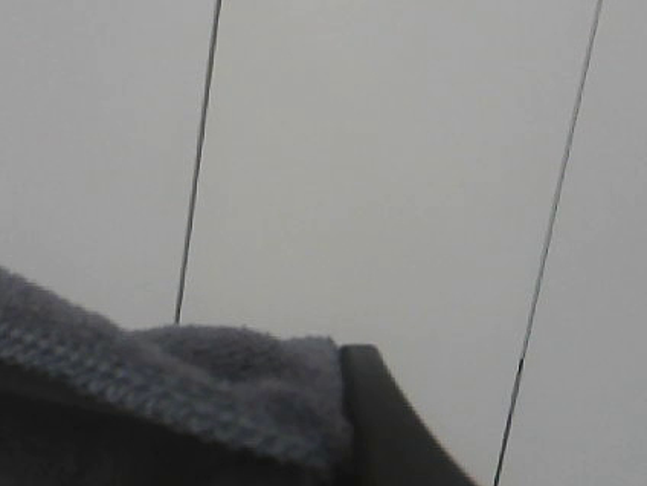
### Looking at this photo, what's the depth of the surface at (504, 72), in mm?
Somewhere near 640 mm.

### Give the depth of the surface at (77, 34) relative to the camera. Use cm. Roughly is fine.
Its depth is about 72 cm.

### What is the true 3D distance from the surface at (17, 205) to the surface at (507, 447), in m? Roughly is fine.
Approximately 0.53 m.

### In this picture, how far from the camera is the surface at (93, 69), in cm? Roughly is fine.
That's 72 cm.

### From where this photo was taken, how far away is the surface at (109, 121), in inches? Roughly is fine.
Maybe 29 in.

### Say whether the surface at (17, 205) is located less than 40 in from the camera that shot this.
yep

